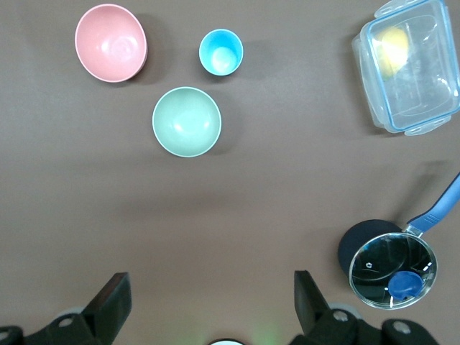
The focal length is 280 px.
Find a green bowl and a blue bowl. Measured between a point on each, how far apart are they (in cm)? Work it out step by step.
Green bowl: at (185, 118), depth ≈ 57.5 cm
Blue bowl: at (221, 47), depth ≈ 54.6 cm
Offset in the image plane ≈ 15.5 cm
Depth offset = 57.5 - 54.6 = 2.9 cm
Distance = √(offset in the image plane² + depth offset²) = √(15.5² + 2.9²) = 15.8 cm
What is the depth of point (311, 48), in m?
0.549
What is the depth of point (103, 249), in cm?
65.9
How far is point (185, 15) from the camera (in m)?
0.547
